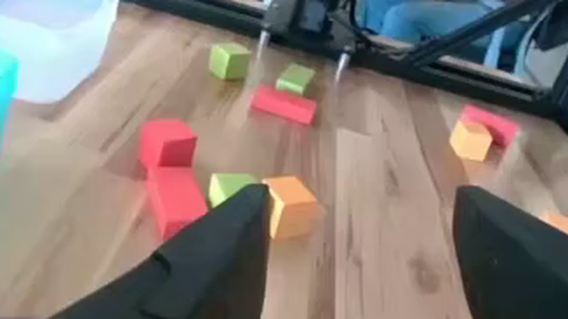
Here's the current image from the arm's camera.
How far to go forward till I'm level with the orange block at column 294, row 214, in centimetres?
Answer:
23.1 centimetres
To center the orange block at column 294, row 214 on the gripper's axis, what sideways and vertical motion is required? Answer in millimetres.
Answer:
28 millimetres to the left; 133 millimetres down
